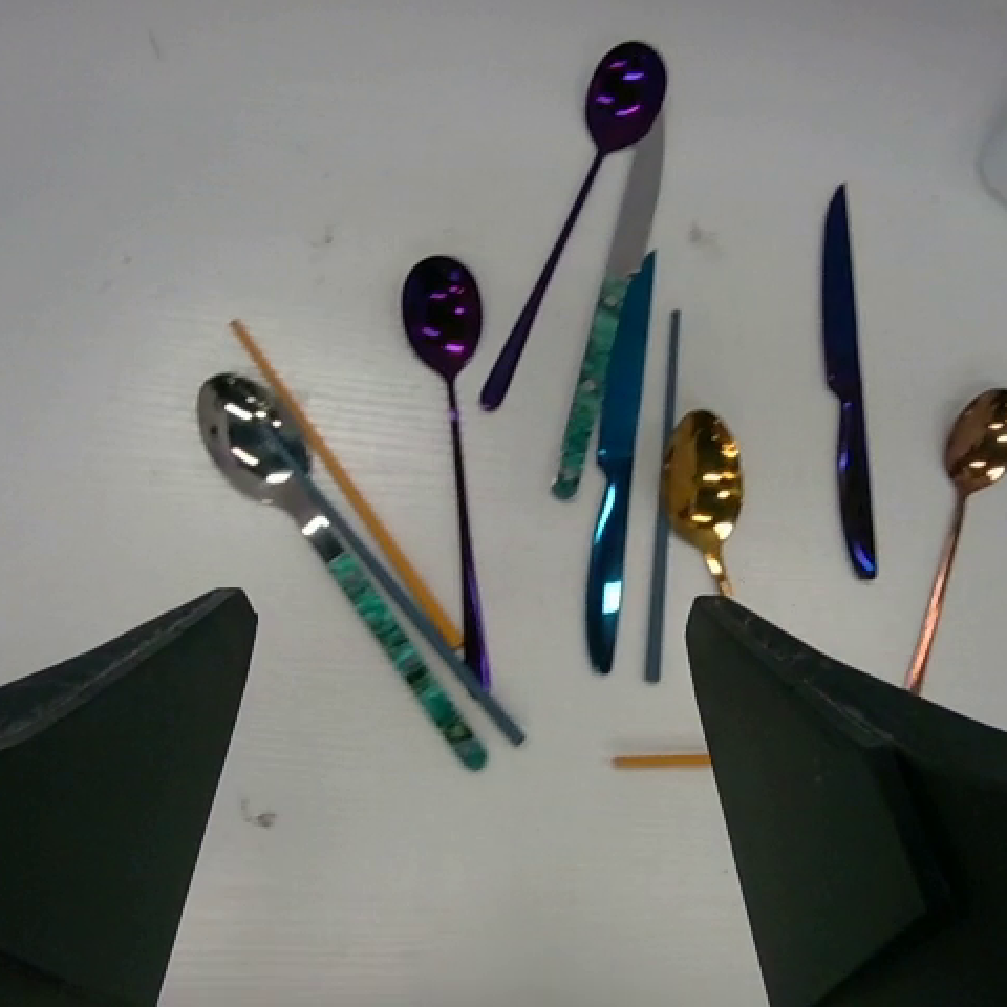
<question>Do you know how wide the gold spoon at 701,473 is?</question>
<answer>3.5 centimetres.</answer>
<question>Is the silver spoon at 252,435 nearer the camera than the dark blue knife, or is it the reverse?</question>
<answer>The silver spoon.</answer>
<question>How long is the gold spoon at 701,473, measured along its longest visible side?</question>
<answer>7.2 centimetres.</answer>
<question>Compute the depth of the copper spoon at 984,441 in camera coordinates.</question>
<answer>40.6 centimetres.</answer>
